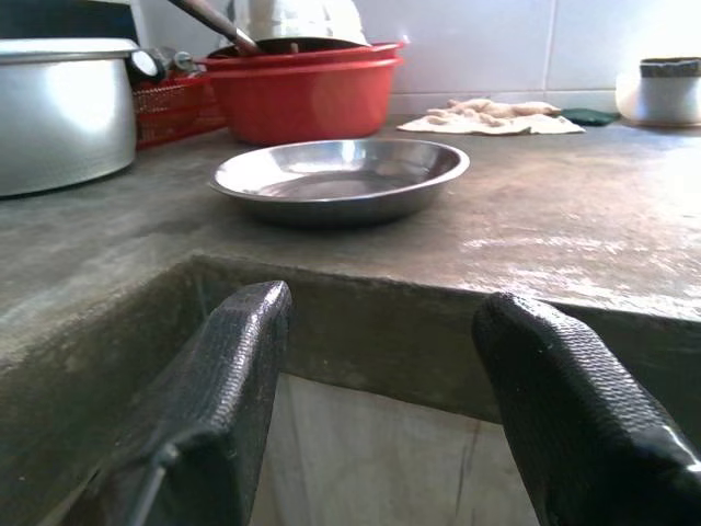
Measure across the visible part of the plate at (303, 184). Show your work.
Actual size ≈ 15.8 cm
Opposite edges: (215, 189), (459, 177)
Size in the image = sqrt((459 - 215)^2 + (189 - 177)^2) = 244 px
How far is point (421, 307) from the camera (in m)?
0.22
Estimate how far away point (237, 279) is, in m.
0.26
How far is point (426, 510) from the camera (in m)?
0.33
